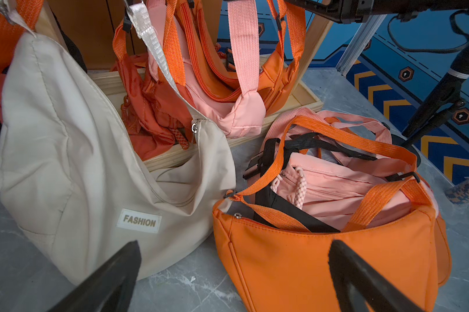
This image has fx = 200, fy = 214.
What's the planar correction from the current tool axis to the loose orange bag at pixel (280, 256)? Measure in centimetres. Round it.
Right by 5 centimetres, then down by 14 centimetres
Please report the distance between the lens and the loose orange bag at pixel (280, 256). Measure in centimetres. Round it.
About 24 centimetres
